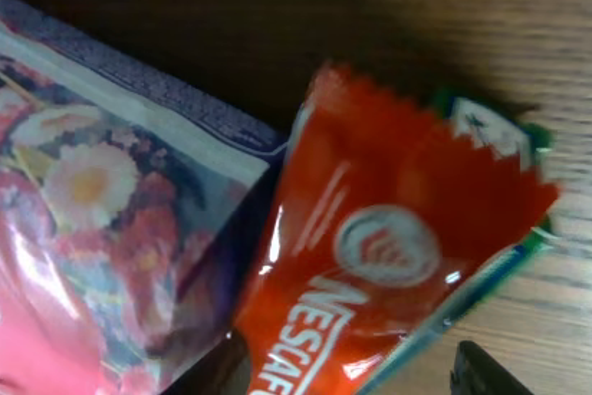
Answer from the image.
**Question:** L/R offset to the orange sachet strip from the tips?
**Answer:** 10 millimeters to the right.

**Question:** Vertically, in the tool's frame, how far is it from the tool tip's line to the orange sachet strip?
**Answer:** 36 millimeters up.

